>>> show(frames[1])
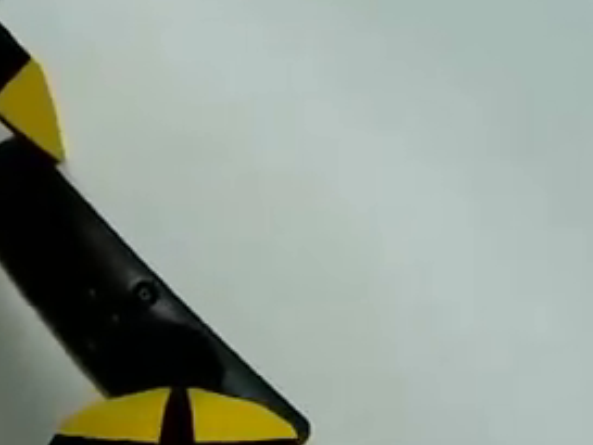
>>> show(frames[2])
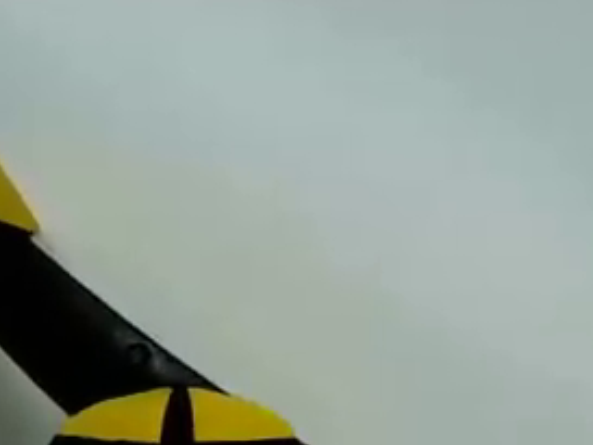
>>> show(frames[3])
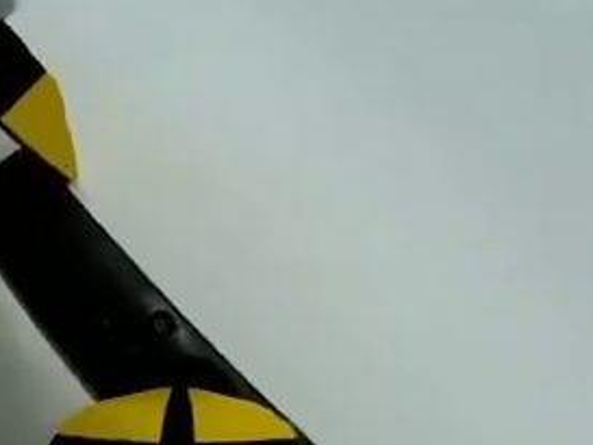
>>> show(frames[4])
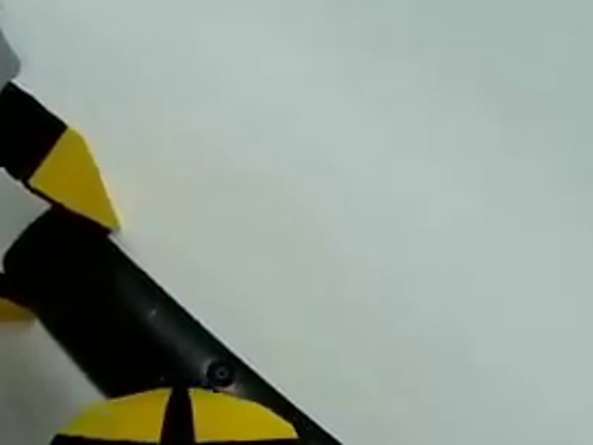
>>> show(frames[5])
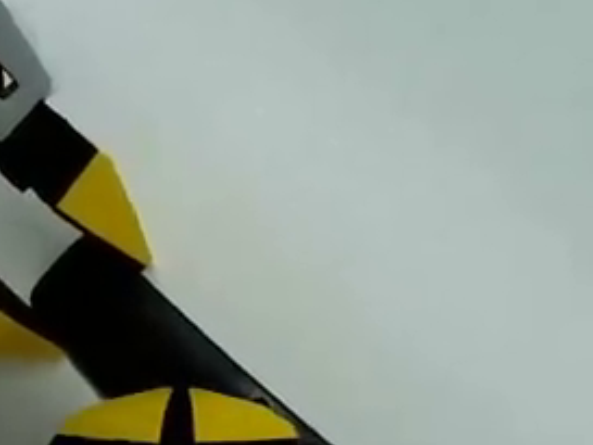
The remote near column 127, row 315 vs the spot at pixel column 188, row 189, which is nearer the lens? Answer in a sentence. The nearer to the camera, of the remote near column 127, row 315 and the spot at pixel column 188, row 189, is the remote near column 127, row 315.
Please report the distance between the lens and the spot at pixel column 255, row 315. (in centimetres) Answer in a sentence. The distance from the camera to the spot at pixel column 255, row 315 is 15.5 centimetres.
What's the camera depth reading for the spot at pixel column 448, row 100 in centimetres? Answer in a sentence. The range from the camera to the spot at pixel column 448, row 100 is 18.3 centimetres.
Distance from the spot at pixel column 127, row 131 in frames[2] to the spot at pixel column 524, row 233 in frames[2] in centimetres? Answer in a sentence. The actual distance between the spot at pixel column 524, row 233 in frames[2] and the spot at pixel column 127, row 131 in frames[2] is close to 15.5 centimetres.
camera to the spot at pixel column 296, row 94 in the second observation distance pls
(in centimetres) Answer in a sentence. The spot at pixel column 296, row 94 in the second observation is at a depth of 16.8 centimetres.
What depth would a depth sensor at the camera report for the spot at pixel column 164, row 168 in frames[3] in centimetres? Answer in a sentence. The distance from the camera to the spot at pixel column 164, row 168 in frames[3] is 16.3 centimetres.
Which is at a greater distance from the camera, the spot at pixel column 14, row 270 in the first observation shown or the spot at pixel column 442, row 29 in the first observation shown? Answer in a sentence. Given the spot at pixel column 14, row 270 in the first observation shown and the spot at pixel column 442, row 29 in the first observation shown, the farther one from the lens is the spot at pixel column 442, row 29 in the first observation shown.
